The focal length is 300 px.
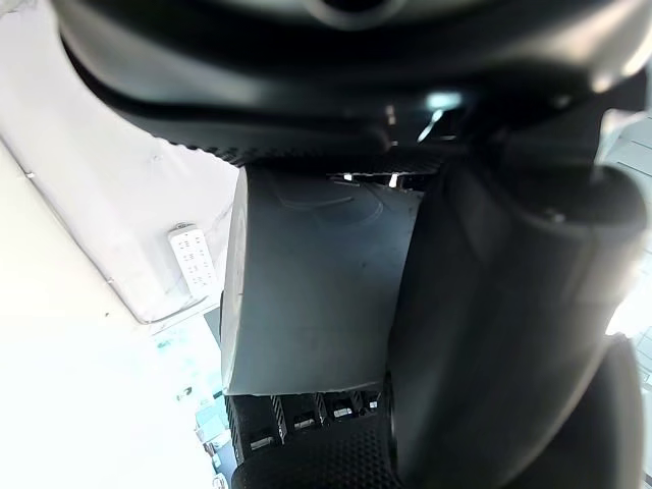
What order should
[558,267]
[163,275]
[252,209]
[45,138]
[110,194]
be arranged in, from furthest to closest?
[163,275] → [110,194] → [45,138] → [252,209] → [558,267]

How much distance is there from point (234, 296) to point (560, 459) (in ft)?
0.237

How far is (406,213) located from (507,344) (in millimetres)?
45

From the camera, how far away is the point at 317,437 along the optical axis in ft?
0.282

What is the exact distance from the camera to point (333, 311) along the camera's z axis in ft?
0.248

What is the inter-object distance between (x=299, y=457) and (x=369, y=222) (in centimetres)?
6.7

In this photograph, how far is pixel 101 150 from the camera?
21.06 inches

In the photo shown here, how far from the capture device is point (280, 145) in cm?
6.2

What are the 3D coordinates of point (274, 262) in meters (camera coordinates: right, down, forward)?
(-0.015, 0.000, 0.072)

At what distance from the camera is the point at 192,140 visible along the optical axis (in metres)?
0.062

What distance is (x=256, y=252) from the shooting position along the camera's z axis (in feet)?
0.230

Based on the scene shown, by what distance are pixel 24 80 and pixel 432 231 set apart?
65.7cm

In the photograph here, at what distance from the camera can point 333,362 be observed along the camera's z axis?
0.076 metres

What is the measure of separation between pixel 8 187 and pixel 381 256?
563 mm

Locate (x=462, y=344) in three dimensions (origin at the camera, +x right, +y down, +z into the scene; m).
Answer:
(0.021, 0.014, 0.052)

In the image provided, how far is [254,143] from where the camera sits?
0.062m

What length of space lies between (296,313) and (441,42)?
58mm

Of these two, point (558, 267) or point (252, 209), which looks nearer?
point (558, 267)

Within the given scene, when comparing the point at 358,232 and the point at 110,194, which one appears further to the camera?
the point at 110,194

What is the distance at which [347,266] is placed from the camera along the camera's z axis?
0.077m

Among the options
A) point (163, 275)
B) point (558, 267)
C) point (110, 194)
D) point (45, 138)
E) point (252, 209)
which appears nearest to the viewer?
point (558, 267)

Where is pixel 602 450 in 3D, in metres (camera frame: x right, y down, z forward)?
(0.044, 0.032, 0.050)

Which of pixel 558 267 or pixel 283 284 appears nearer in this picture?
pixel 558 267
